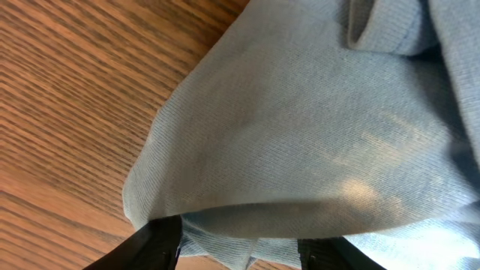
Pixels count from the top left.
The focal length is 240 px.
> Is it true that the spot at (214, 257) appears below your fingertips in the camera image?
yes
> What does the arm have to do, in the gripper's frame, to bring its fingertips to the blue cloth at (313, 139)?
2.5 cm right, 3.6 cm up and 0.0 cm back
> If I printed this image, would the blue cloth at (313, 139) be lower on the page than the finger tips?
no
